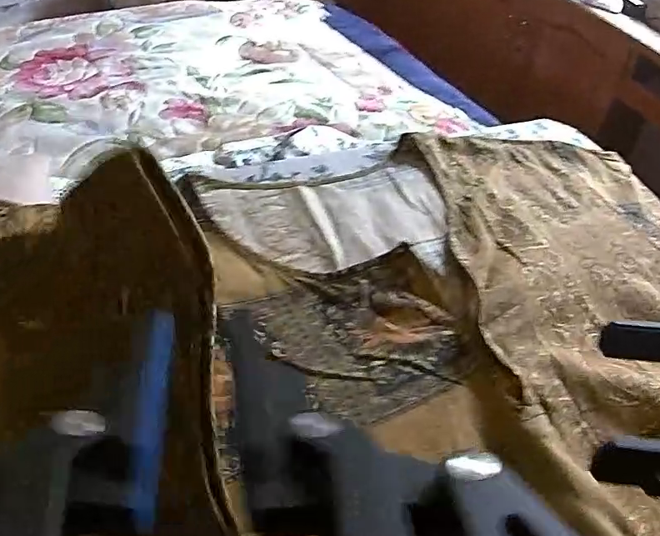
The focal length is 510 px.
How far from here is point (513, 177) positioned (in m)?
0.411

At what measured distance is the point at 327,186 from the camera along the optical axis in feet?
1.151

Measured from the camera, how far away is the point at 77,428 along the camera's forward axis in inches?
2.78

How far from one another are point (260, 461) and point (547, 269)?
0.988 ft

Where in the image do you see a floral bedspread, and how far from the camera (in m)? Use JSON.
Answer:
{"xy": [127, 73], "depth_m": 0.922}

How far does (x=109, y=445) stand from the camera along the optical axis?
2.77 inches

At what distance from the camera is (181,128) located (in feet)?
2.632

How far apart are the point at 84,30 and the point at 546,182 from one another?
1.089 meters

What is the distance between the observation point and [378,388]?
0.247m

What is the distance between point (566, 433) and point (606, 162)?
32.7 cm

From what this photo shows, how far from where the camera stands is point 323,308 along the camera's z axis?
0.274 meters

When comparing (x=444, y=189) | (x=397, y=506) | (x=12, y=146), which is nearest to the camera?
(x=397, y=506)

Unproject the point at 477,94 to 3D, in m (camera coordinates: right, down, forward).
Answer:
(0.511, -0.544, 1.597)

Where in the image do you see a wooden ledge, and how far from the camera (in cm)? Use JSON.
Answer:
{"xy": [504, 17], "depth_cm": 140.3}

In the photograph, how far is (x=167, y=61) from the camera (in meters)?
0.989

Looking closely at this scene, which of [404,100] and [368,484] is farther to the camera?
[404,100]

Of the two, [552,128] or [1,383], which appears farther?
[552,128]

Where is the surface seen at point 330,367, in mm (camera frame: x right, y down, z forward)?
(1, 48, 250)

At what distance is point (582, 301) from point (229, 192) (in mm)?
249
